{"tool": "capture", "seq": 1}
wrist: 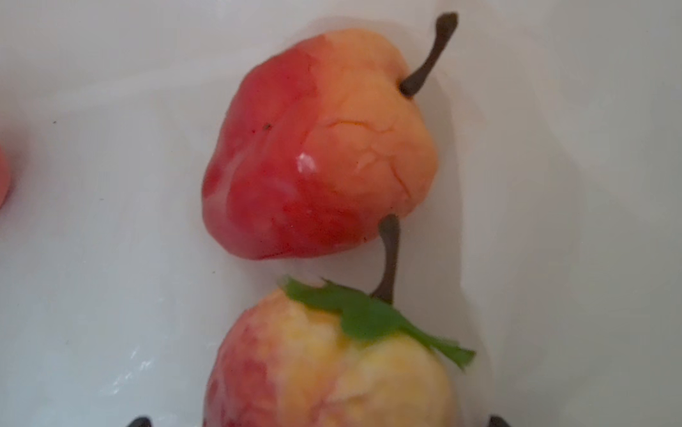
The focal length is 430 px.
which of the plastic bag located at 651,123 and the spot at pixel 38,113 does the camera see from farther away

the spot at pixel 38,113

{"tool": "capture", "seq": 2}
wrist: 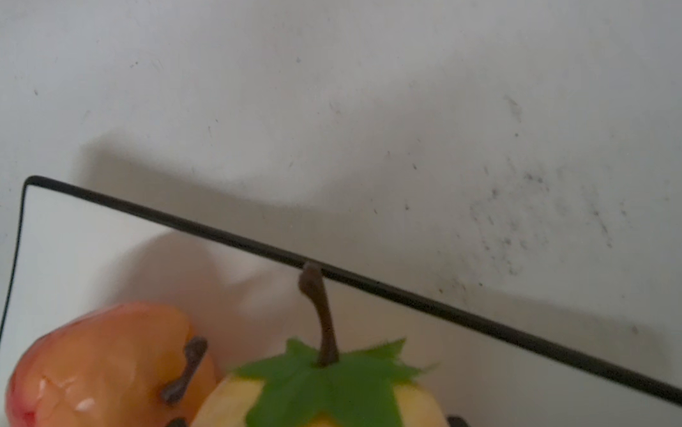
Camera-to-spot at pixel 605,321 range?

12.0 centimetres

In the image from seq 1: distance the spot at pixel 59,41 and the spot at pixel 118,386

13.1 centimetres

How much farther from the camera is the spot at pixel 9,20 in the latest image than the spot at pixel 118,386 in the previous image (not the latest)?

6.0 centimetres

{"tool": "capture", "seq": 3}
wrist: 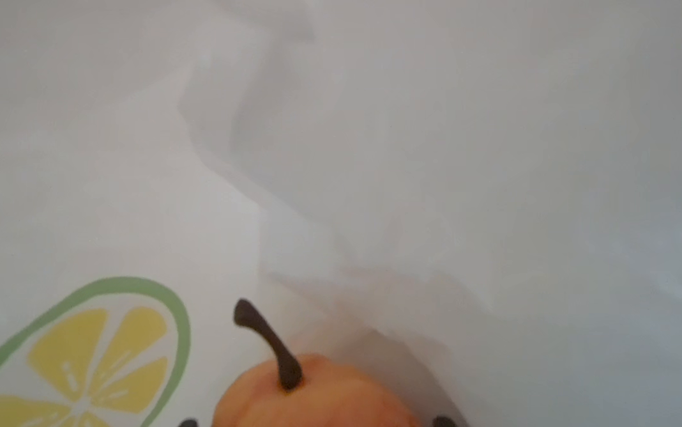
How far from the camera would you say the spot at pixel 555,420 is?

9.1 centimetres

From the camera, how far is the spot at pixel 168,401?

16.0 centimetres

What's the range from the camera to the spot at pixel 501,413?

9.7 centimetres

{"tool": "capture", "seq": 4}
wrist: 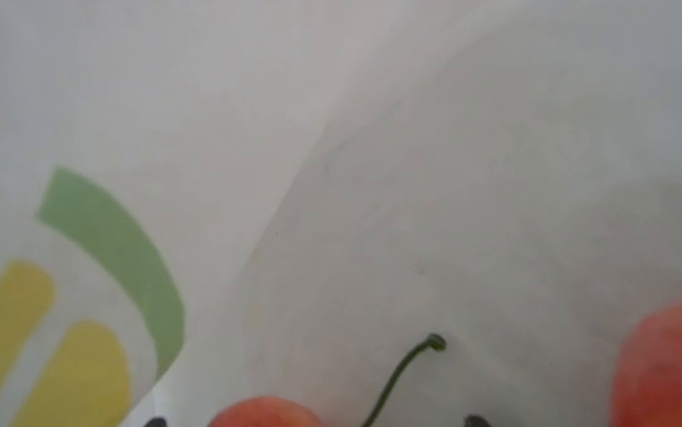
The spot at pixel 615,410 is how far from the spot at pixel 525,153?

5.6 centimetres

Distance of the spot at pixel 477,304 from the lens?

11.0 centimetres

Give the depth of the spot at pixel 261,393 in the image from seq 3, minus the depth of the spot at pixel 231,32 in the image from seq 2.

-7.6 centimetres

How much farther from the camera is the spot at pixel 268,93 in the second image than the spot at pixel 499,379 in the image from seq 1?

3.3 centimetres

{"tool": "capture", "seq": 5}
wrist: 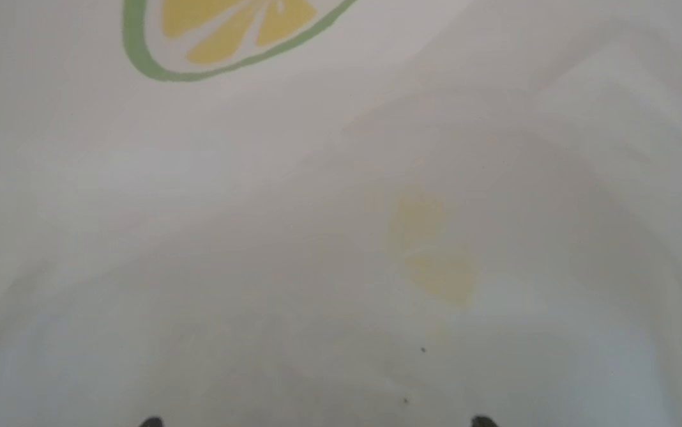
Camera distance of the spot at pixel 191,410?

11.7 centimetres

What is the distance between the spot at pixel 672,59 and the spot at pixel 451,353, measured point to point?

13.7 centimetres

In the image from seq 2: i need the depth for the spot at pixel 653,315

11.8 centimetres

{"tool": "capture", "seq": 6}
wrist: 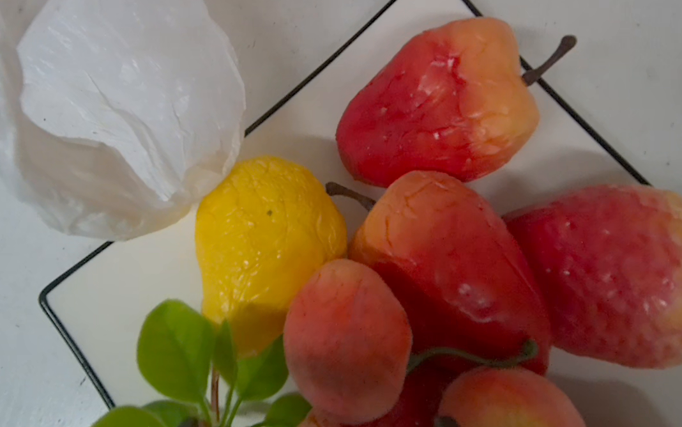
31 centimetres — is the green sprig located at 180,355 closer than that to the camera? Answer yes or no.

yes

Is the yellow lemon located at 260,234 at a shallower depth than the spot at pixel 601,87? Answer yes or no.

yes

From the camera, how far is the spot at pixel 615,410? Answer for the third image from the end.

8.9 centimetres

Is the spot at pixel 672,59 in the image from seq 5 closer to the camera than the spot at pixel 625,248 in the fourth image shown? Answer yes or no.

no

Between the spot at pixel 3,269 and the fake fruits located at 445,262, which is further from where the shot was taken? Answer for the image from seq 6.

the spot at pixel 3,269

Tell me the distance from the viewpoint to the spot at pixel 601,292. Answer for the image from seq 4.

9.5 centimetres

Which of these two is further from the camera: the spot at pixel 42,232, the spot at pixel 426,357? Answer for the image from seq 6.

the spot at pixel 42,232

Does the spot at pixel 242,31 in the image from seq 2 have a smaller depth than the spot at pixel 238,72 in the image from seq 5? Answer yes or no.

yes

